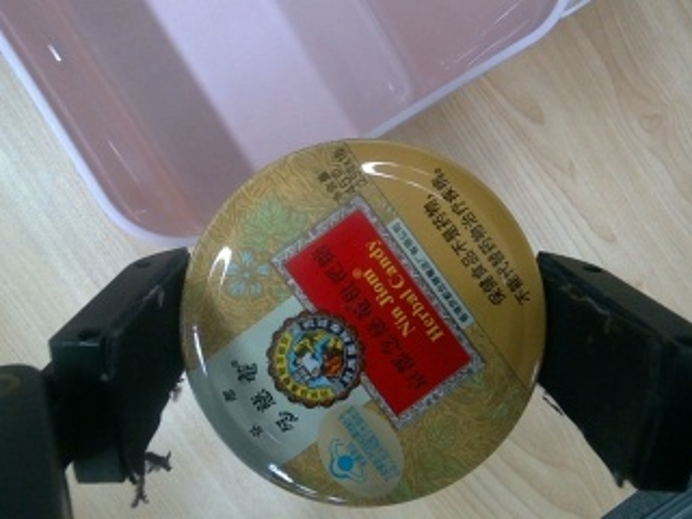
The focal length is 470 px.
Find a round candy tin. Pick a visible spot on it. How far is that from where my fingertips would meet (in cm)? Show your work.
Where the fingertips would meet: pixel (347, 286), depth ≈ 11.2 cm
Round candy tin: pixel (364, 312), depth ≈ 8.2 cm
Ahead = object depth - fingertip depth = 8.2 - 11.2 = -3.0 cm
Right of the fingertips ≈ 0.1 cm
Down from the fingertips ≈ 0.3 cm
Distance = √(ahead² + right² + down²) = √((-3.0)² + 0.1² + 0.3²) = 3.0 cm
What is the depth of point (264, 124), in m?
0.256
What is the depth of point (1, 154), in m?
0.246
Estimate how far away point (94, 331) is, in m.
0.067
